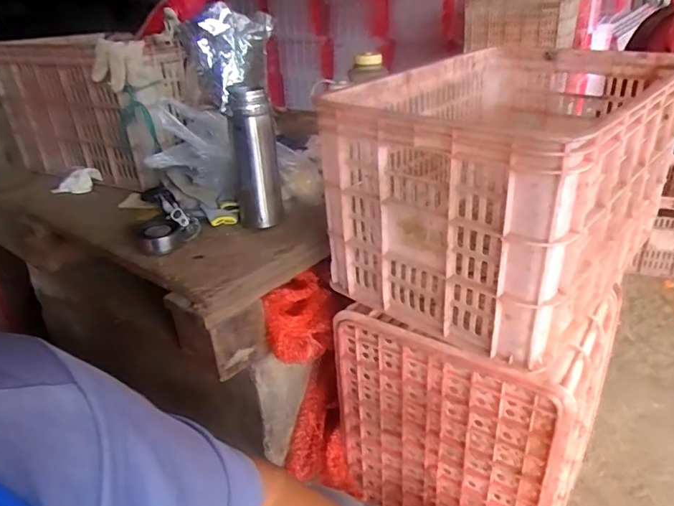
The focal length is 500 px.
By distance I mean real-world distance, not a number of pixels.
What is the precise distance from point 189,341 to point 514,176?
1.608 feet

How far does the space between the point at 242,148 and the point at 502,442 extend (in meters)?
0.564

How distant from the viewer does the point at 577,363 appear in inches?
24.64

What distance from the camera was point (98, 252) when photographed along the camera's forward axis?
2.754 ft

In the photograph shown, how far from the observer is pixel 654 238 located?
62.58 inches

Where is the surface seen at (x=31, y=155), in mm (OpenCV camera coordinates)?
(-704, -225, 1183)

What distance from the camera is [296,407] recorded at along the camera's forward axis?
85.4cm

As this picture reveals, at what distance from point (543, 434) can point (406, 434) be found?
0.219 m

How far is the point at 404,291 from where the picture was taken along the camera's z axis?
0.675 metres

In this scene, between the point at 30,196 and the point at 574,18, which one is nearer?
the point at 30,196

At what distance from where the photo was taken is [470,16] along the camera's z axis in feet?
7.895

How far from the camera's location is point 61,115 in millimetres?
1062

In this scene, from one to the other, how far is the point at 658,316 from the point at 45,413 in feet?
5.470

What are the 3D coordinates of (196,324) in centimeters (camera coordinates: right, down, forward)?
(-19.1, 9.7, 69.0)

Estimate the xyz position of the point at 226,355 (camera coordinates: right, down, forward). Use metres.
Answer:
(-0.157, 0.146, 0.718)

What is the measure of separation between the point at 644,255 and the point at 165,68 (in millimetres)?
1529

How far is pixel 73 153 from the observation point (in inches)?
43.67

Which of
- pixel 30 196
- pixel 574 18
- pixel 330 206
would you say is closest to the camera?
pixel 330 206

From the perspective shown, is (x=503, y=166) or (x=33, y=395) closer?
(x=33, y=395)

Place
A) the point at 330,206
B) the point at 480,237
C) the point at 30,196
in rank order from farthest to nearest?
the point at 30,196
the point at 330,206
the point at 480,237

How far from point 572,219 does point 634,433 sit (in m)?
0.838

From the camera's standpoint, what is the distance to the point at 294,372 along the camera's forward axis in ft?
2.702
